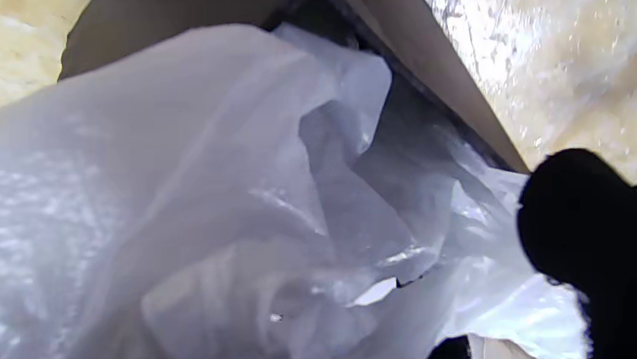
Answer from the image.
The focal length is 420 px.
<question>Next: the point at (615, 26) or the point at (518, 144), which is closer to the camera? Use a full sentence.</question>
<answer>Between the point at (615, 26) and the point at (518, 144), the one closer to the camera is the point at (615, 26).</answer>
<question>Next: the point at (543, 33) or the point at (629, 81), which is closer to the camera? Use a full sentence.</question>
<answer>Between the point at (543, 33) and the point at (629, 81), the one closer to the camera is the point at (543, 33).</answer>
<question>Is the point at (550, 109) less than 30 centimetres out from the lens? (yes/no)</question>
<answer>no</answer>
